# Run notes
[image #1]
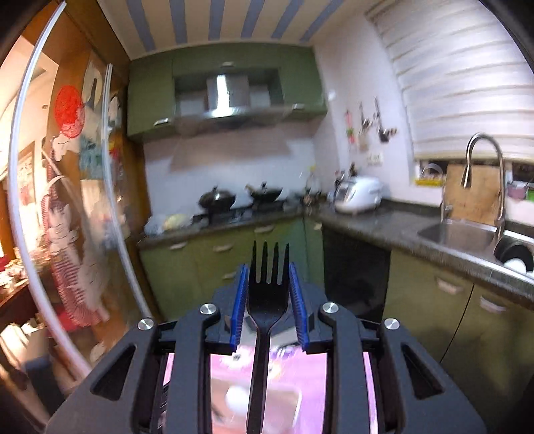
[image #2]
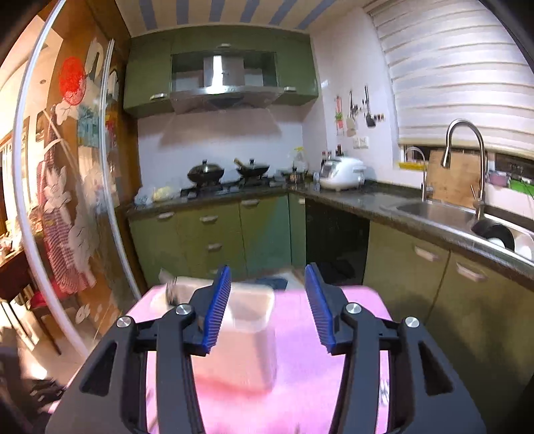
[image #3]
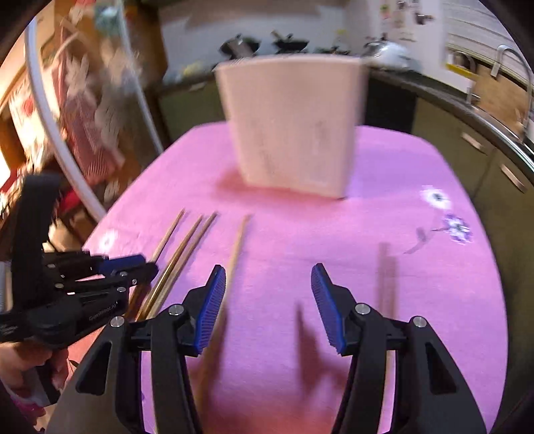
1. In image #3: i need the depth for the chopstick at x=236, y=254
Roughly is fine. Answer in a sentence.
Its depth is about 195 millimeters.
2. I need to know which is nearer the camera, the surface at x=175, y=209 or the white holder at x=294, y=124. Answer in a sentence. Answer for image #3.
I'd say the white holder at x=294, y=124.
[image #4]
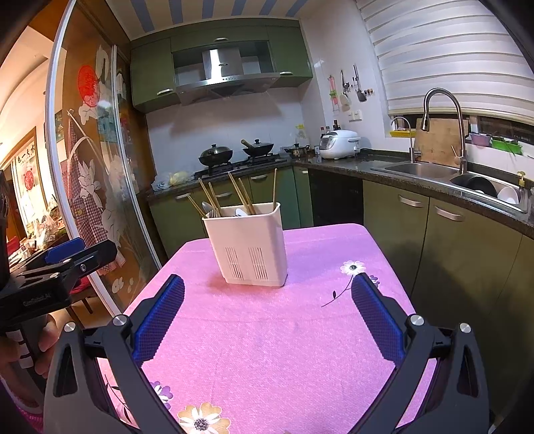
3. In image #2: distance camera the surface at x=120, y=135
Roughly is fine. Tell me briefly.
1296 millimeters from the camera.
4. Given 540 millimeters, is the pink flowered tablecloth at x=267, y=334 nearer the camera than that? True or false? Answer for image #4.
true
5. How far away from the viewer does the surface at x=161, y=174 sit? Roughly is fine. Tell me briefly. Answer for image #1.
Around 1749 millimeters.
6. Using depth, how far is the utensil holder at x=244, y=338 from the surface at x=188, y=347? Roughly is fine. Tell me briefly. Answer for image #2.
About 124 millimeters apart.
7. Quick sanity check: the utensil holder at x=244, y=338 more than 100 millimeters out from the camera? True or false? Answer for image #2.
true
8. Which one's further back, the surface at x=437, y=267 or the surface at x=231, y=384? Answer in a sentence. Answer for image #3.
I think the surface at x=437, y=267.
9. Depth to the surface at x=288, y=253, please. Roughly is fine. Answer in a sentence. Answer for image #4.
It's about 511 millimeters away.
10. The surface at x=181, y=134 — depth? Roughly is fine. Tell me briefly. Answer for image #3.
Depth: 1384 millimeters.
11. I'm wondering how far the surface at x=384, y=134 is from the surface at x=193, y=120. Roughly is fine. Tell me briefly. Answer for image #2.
Somewhere around 1681 millimeters.
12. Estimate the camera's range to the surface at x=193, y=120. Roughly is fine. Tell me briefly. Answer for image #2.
1739 millimeters from the camera.
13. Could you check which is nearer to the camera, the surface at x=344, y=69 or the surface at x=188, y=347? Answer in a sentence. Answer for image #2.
The surface at x=188, y=347 is closer.
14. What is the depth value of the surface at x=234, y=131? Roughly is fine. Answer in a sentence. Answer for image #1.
The depth is 1853 millimeters.
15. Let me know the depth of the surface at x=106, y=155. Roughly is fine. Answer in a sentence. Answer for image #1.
It's about 958 millimeters away.
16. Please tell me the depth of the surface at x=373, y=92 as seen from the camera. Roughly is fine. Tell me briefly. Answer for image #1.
Around 1159 millimeters.
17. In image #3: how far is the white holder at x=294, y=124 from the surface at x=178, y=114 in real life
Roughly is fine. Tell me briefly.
Looks like 1439 millimeters.
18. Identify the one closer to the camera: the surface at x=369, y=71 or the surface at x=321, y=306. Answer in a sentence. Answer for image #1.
The nearer one is the surface at x=321, y=306.
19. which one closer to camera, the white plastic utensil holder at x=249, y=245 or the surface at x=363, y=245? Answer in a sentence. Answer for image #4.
Pretty sure it's the white plastic utensil holder at x=249, y=245.
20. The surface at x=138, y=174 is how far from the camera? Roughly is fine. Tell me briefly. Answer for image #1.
Maybe 1600 millimeters.
